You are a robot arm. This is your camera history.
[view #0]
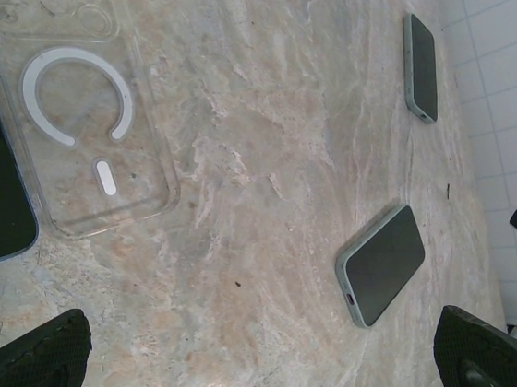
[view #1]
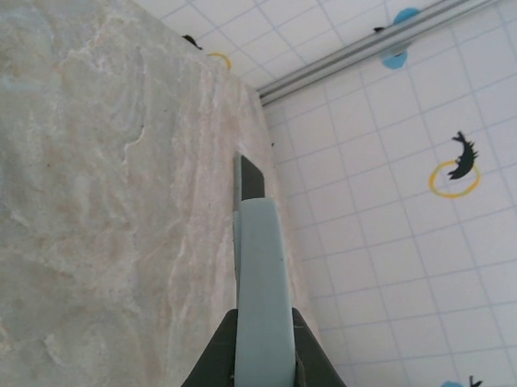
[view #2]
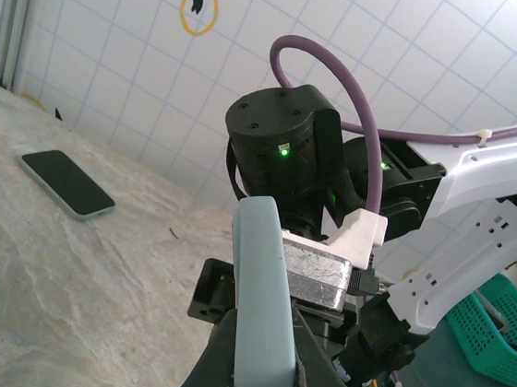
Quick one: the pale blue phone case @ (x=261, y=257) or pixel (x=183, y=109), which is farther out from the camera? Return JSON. {"answer": "pixel (x=183, y=109)"}
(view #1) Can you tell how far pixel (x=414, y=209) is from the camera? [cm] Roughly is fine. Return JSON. {"answer_cm": 66}
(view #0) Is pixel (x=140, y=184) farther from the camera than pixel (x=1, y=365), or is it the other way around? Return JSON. {"answer": "pixel (x=140, y=184)"}
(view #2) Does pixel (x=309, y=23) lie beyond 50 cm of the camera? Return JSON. {"answer": true}
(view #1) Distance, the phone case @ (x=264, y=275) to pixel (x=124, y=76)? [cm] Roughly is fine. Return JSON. {"answer_cm": 37}
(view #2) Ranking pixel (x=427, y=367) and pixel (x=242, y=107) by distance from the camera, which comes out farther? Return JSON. {"answer": "pixel (x=427, y=367)"}
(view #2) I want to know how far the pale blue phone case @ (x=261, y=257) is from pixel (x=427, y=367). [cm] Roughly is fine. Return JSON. {"answer_cm": 74}
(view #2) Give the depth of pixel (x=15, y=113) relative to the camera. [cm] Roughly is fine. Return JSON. {"answer_cm": 63}
